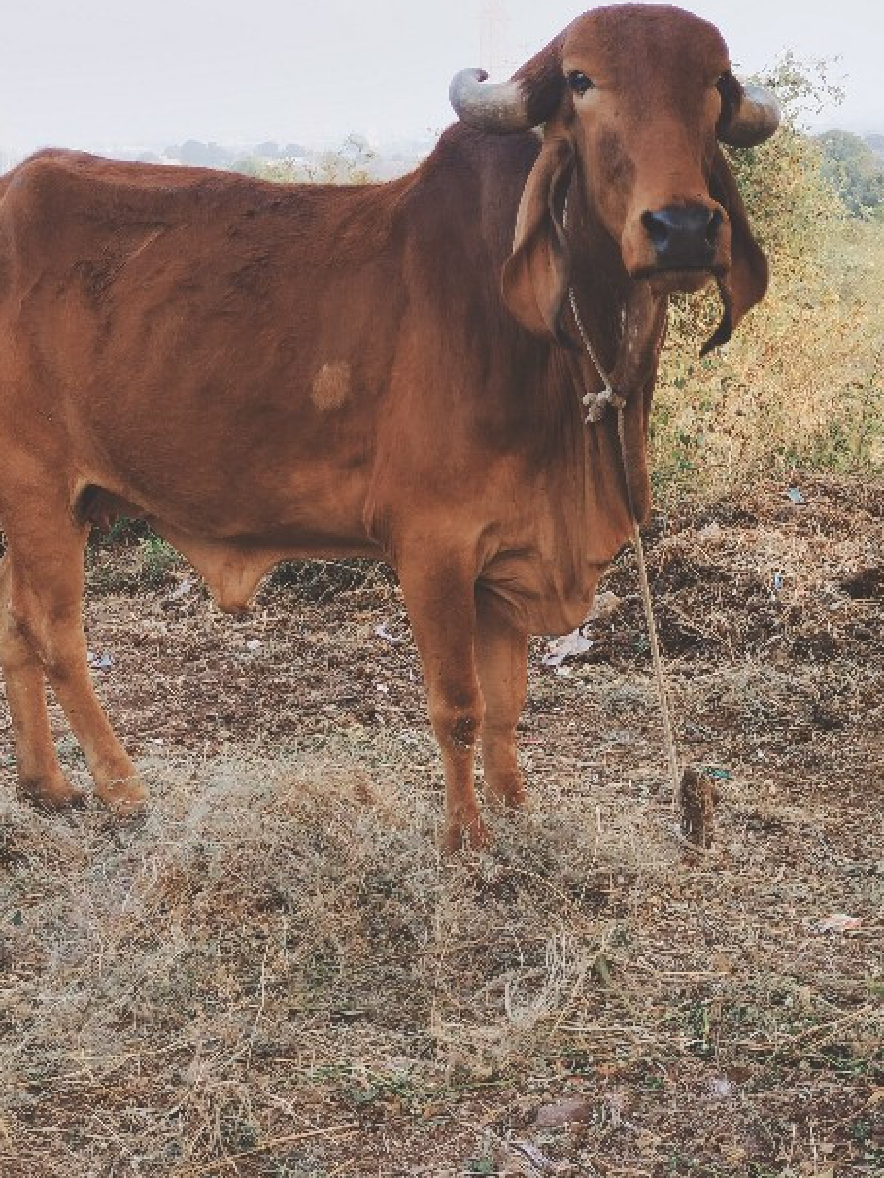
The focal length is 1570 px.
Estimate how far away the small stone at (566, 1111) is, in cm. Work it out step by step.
Endpoints: (534, 1119), (591, 1106)
Actual span ≈ 11.3 cm
Apparent span = √((591 - 534)² + (1119 - 1106)²) = 58 px
Depth = focal length × actual span / apparent span = 1570 × 11.3 / 58 = 305.9 cm
